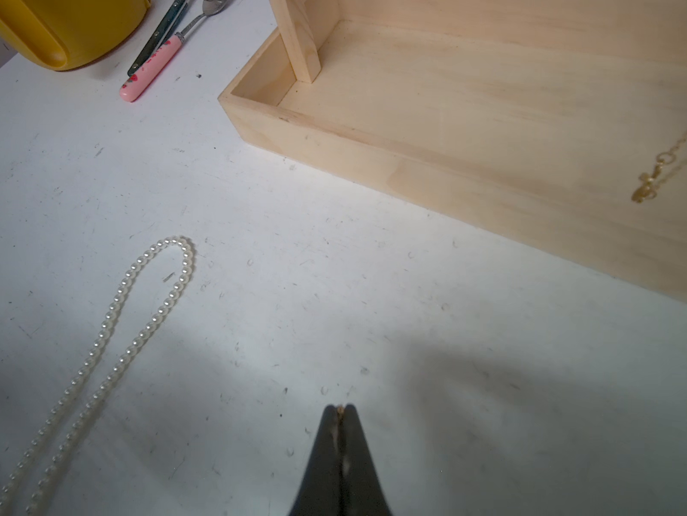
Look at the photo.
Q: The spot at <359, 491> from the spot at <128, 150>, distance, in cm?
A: approx. 29.7 cm
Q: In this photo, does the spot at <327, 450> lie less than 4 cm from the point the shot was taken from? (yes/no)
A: no
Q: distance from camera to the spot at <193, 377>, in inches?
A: approx. 6.2 in
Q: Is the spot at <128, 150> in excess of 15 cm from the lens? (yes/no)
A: yes
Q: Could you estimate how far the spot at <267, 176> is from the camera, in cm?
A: approx. 20.6 cm
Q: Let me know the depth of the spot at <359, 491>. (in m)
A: approx. 0.062 m
